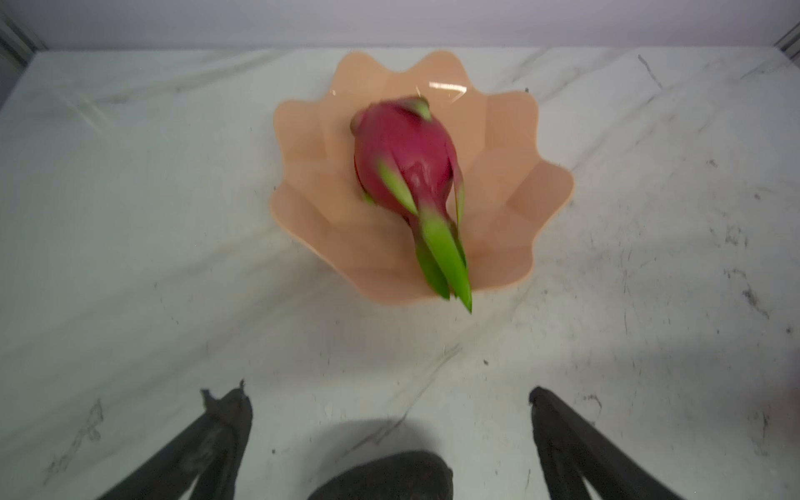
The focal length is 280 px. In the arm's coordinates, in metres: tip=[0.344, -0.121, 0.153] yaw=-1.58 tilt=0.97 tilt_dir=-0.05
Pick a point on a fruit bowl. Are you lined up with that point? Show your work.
Fruit bowl: at (518, 188)
Going straight down, the gripper lands at: (380, 412)
Gap right in the image: about 0.123 m
Gap up in the image: about 0.167 m
Image right, in the arm's axes = (cos(yaw), sin(yaw)) = (cos(-1.58), sin(-1.58)) = (-0.009, -1.000)
Image up, in the arm's axes = (-sin(yaw), cos(yaw)) = (1.000, -0.009)
Move = gap right * image right + gap up * image up = 0.123 * (-0.009, -1.000) + 0.167 * (1.000, -0.009) = (0.166, -0.125) m
Goal = tip + move = (0.344, -0.121) + (0.166, -0.125) = (0.510, -0.246) m
Length of the move = sqrt(0.166^2 + (-0.125)^2) = 0.208 m
Lined up (within 0.02 m)? 0.208 >= 0.02, so no
